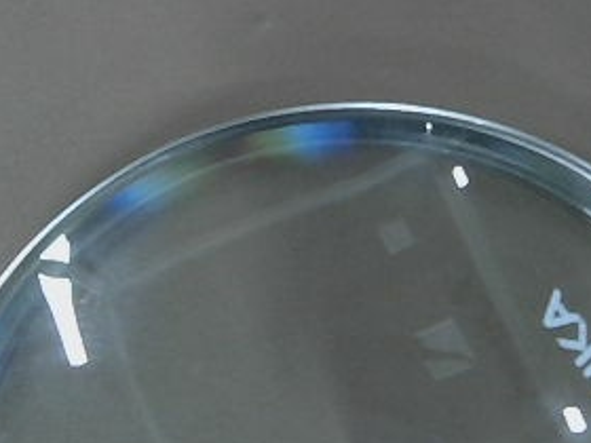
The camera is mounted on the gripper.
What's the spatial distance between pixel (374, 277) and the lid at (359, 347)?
1.5 cm
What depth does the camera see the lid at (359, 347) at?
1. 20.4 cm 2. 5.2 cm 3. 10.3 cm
1. 20.4 cm
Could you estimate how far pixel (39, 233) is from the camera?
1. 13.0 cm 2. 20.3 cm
2. 20.3 cm
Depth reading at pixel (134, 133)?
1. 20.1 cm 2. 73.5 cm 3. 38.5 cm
1. 20.1 cm
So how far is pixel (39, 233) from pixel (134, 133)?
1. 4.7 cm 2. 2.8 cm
2. 2.8 cm
